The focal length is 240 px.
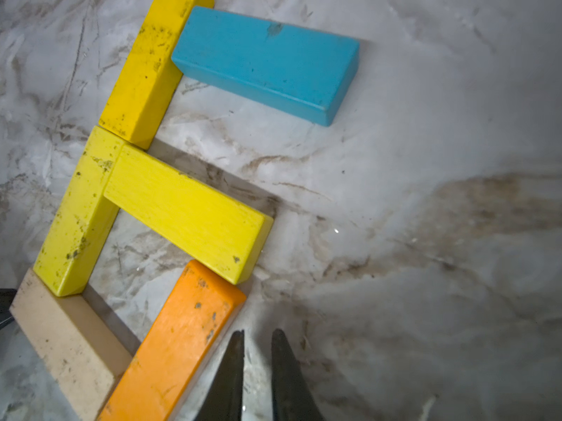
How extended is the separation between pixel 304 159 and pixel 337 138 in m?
0.016

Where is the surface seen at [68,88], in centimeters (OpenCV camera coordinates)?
(-15.9, -8.5, 16.1)

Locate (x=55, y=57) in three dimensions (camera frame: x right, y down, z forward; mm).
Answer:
(-180, -114, 170)

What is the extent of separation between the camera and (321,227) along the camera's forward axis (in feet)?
0.338

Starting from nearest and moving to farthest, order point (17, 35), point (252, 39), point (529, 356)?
point (529, 356) < point (252, 39) < point (17, 35)

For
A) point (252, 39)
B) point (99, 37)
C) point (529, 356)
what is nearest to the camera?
point (529, 356)

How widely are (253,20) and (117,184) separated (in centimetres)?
10.1

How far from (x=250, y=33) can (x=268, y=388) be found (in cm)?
14.6

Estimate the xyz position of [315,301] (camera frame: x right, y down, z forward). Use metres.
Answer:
(0.014, 0.035, 0.100)

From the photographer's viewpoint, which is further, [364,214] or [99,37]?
[99,37]

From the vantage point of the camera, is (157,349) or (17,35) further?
(17,35)

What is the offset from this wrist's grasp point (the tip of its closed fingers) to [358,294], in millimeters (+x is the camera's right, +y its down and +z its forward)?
(39, -20, 1)

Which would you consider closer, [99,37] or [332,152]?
[332,152]

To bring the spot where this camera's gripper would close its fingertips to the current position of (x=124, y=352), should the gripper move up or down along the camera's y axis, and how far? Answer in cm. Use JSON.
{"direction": "down", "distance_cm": 1.9}

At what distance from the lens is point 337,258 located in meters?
0.100

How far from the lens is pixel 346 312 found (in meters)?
0.096

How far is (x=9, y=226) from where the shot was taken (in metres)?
0.159

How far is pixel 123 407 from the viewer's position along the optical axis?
0.100 m

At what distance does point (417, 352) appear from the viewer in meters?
0.089

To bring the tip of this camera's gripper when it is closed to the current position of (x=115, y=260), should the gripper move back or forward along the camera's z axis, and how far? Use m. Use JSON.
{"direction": "forward", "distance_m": 0.034}

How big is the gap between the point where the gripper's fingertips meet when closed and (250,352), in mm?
13

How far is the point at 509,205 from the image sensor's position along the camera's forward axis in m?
0.089

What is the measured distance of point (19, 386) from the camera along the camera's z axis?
0.136 meters

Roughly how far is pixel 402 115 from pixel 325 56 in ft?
0.125

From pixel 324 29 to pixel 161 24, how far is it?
8.8 cm

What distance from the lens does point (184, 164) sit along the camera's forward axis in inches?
4.93

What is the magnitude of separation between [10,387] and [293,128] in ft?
0.770
